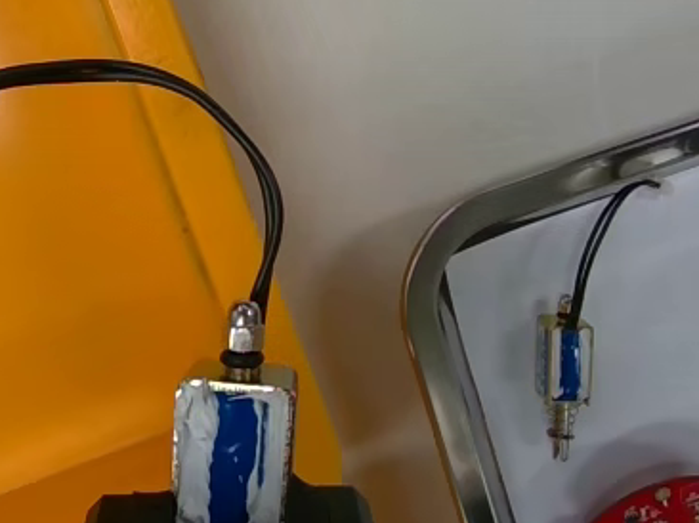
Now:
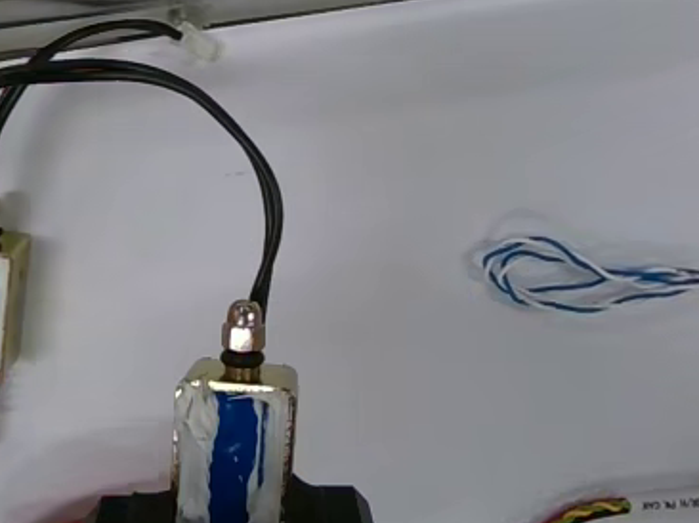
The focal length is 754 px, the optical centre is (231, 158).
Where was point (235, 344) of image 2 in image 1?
moved
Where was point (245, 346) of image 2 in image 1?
moved
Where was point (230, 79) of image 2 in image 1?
[678, 203]
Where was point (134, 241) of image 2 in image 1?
[635, 309]
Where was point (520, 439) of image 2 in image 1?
out of view
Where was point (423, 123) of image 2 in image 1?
out of view
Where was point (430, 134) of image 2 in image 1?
out of view
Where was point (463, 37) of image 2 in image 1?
out of view
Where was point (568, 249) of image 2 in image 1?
out of view
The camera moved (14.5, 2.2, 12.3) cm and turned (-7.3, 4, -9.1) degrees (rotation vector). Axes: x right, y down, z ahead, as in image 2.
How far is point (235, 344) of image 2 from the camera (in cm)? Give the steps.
Same point in image 1: it moved, so can't triangulate
Depth by eye: about 10.2 cm
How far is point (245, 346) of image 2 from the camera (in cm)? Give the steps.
Same point in image 1: it moved, so can't triangulate
Depth by eye: about 10.2 cm
